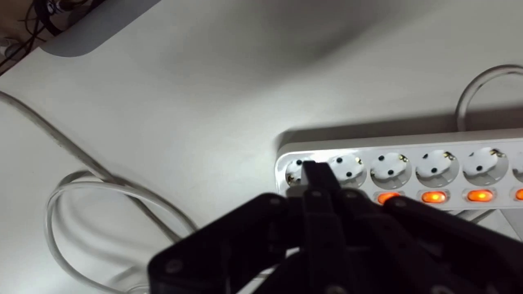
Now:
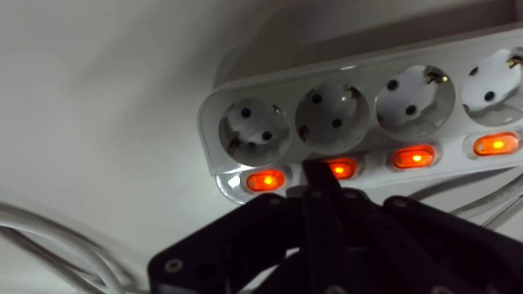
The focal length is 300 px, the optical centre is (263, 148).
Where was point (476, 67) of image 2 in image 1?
[473, 152]
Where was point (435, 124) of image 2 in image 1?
[447, 180]
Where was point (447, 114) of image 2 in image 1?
[454, 176]
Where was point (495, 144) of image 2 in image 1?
[479, 195]
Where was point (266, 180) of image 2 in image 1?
hidden
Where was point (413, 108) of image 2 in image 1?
[436, 169]
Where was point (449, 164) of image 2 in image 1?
[453, 203]
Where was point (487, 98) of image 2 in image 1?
[477, 169]
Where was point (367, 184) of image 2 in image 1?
hidden
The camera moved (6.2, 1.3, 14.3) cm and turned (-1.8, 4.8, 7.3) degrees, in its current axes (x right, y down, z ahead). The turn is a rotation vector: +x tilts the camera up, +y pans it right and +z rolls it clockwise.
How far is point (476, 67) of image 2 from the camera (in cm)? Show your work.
In image 1: (473, 152)
Lens distortion: small
Corrected for the turn = (473, 152) rotated by (1.8, -4.8, -7.3) degrees = (436, 119)
Parallax in y = 119 - 67 = 52 px
Pixels from centre = 119 - 148 = -29 px
Depth = (focal length × move down - pixels from centre × move ahead) / parallax = (300 × 1.3 - (-29) × 14.3) / 52 = (390 - (-414.7)) / 52 = 804.7 / 52 = 15.5 cm
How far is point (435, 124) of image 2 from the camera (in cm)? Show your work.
In image 1: (447, 180)
Lens distortion: small
Corrected for the turn = (447, 180) rotated by (1.8, -4.8, -7.3) degrees = (416, 148)
Parallax in y = 148 - 124 = 24 px
Pixels from centre = 148 - 148 = 0 px
Depth = (focal length × move down - pixels from centre × move ahead) / parallax = (300 × 1.3 - 0 × 14.3) / 24 = (390 - 0) / 24 = 390 / 24 = 16.2 cm
